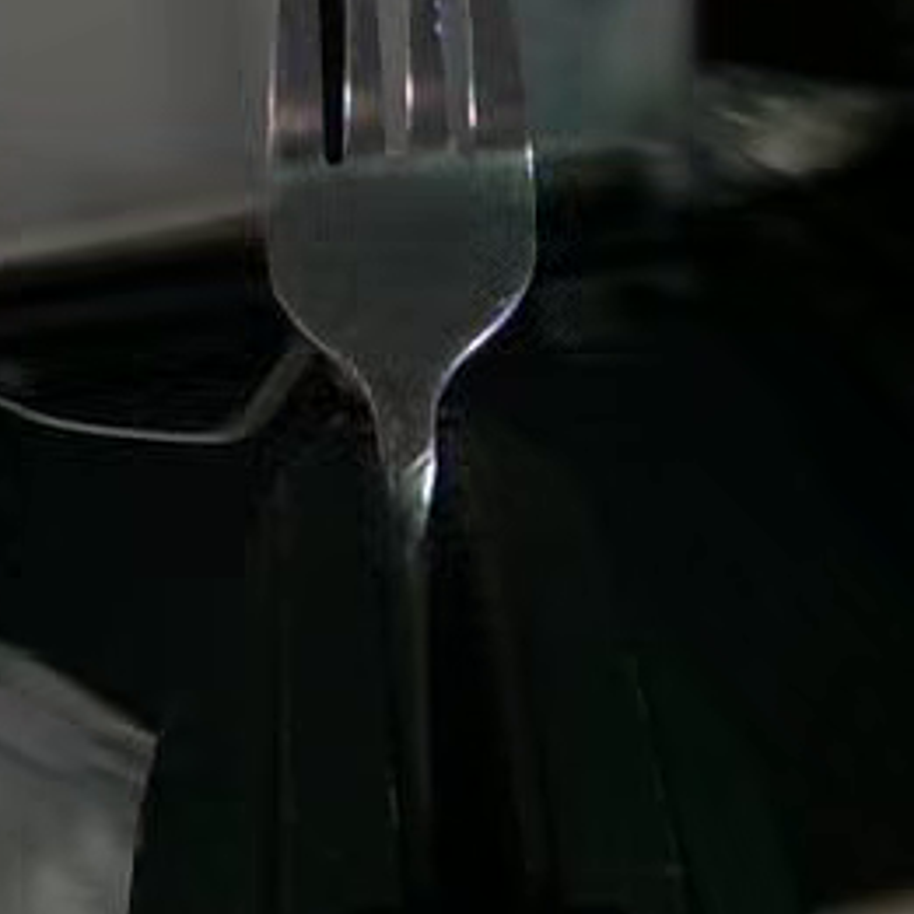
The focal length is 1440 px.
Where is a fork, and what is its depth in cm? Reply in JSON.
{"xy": [397, 236], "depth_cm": 11.4}
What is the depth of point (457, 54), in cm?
12.3
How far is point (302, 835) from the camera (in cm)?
7.2
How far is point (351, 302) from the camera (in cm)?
11.2
